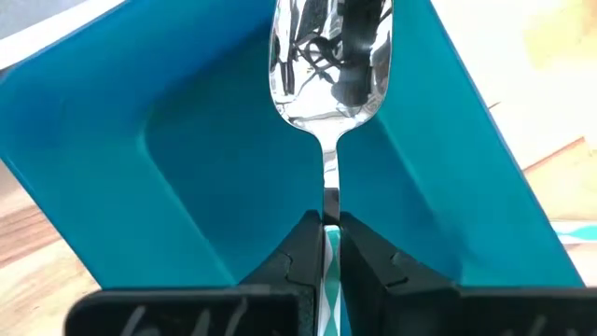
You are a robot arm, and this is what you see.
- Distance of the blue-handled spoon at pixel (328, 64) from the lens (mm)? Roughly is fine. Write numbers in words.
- Eighty-five millimetres.
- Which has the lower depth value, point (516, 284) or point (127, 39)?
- Point (127, 39).
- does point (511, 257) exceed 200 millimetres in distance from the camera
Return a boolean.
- False
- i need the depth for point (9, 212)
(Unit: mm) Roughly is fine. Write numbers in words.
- One hundred forty-three millimetres.
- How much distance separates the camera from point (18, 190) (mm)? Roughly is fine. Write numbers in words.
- One hundred forty-three millimetres.
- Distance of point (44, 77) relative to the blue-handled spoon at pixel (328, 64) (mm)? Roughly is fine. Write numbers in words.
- Eighty millimetres.
